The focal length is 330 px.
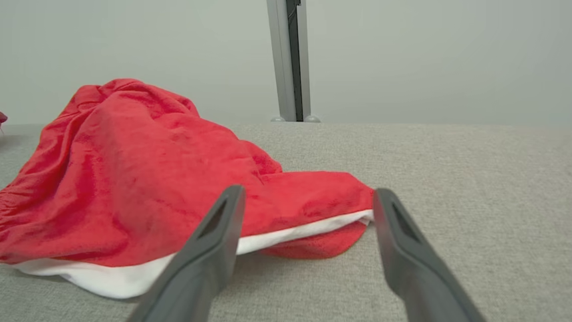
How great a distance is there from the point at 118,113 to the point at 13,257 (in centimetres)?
11.3

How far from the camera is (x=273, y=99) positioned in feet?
2.392

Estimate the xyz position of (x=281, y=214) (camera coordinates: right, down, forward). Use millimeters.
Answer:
(-2, 32, 194)

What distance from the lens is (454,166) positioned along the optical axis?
295mm

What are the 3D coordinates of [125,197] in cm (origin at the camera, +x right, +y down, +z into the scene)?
(-10.3, 2.3, 21.6)

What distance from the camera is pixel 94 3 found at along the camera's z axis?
2.304ft

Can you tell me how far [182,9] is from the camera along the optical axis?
674mm

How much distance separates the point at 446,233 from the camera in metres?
0.221

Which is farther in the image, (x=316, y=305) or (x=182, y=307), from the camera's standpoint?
(x=316, y=305)

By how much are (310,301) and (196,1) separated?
64.4 cm

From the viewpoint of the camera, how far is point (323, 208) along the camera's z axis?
0.206 m

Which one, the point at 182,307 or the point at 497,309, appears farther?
the point at 497,309

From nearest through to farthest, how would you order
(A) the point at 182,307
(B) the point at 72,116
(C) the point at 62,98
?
(A) the point at 182,307
(B) the point at 72,116
(C) the point at 62,98

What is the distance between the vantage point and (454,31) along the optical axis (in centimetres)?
59.1

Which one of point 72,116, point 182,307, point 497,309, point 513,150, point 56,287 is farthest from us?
point 513,150

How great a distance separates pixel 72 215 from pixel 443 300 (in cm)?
23.9

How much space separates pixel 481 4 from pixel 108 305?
27.07 inches

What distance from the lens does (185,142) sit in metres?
0.231

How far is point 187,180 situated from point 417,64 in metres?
0.571

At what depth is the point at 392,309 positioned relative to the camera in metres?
0.176

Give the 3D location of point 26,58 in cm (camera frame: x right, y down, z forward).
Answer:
(-60.3, -23.9, 79.7)

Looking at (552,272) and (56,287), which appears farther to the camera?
(56,287)

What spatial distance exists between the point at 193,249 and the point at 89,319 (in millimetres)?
162
